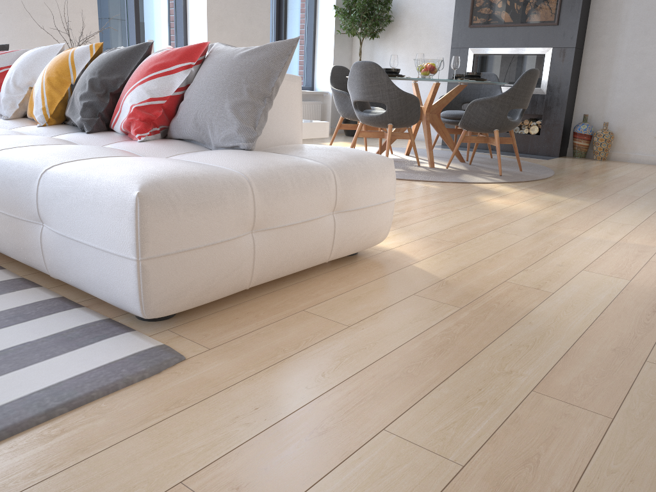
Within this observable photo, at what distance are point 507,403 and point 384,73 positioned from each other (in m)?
3.78

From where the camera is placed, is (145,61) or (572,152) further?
(572,152)

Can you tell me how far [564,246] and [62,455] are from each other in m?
2.32

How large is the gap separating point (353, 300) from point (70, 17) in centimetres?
458

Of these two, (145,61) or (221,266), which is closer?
(221,266)

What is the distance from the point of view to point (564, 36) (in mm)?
6287

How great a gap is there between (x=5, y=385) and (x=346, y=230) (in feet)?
4.06

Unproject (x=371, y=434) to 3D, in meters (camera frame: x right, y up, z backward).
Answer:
(0.09, -0.38, -1.16)

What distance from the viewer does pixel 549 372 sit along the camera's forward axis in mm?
1451

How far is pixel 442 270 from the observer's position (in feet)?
7.36

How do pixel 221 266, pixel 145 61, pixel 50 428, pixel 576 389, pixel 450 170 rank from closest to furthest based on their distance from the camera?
pixel 50 428 < pixel 576 389 < pixel 221 266 < pixel 145 61 < pixel 450 170

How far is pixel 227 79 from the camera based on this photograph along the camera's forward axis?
2133mm

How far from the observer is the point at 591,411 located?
1279 mm

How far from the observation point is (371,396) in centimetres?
130

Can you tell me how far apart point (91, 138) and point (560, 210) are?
8.84 feet

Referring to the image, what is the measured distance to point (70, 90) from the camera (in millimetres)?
2750

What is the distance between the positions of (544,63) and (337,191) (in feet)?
17.6

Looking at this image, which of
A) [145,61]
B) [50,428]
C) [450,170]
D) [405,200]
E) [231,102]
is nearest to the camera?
[50,428]

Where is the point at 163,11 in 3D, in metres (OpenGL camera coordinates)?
(-1.83, 2.61, -6.33)

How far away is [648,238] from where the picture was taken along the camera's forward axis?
290 centimetres

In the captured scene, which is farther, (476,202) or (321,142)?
(321,142)

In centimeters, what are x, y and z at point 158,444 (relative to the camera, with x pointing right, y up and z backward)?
(-33, -38, -109)

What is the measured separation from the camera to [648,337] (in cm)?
169
